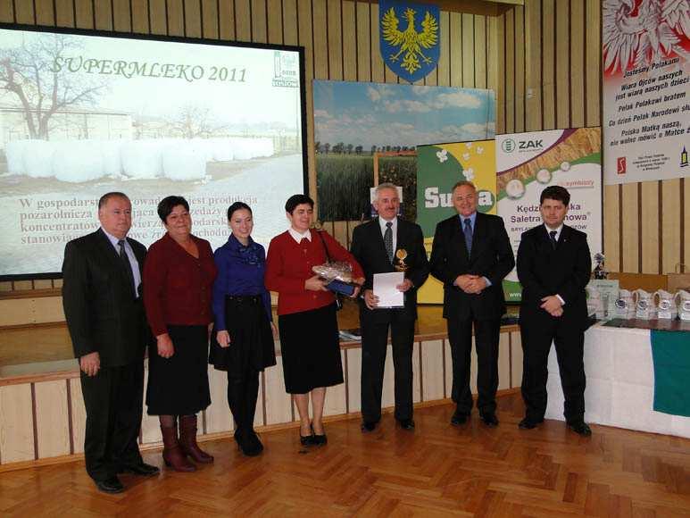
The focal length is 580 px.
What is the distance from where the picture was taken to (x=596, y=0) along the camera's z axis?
641 cm

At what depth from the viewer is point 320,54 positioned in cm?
786

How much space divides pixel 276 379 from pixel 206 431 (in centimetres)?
56

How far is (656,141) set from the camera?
5.65m

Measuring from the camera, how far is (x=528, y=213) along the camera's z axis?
6.27 metres

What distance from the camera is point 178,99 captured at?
23.4 ft

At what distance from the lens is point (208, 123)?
7305mm

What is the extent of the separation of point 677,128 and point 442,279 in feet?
10.5

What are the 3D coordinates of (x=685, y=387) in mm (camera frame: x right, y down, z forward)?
(2023, 760, 3471)

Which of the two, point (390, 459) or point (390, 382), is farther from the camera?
point (390, 382)

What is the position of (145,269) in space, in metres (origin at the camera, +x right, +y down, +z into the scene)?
(-1.02, 0.05, 3.00)

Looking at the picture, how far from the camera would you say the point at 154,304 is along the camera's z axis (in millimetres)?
2994

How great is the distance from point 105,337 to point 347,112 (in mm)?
5777

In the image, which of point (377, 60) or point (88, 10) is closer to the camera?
point (88, 10)

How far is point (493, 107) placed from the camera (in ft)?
28.7

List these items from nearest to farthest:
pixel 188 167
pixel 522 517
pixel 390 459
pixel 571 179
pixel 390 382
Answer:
pixel 522 517
pixel 390 459
pixel 390 382
pixel 571 179
pixel 188 167

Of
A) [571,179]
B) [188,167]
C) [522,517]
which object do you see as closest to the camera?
[522,517]

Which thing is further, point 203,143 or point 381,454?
point 203,143

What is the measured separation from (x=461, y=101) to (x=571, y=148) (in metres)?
2.94

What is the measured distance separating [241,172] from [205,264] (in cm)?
452

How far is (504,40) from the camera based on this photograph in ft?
27.8

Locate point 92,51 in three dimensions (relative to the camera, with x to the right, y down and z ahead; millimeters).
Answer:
(-2902, -2384, 6719)

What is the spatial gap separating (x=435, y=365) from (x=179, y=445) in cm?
198
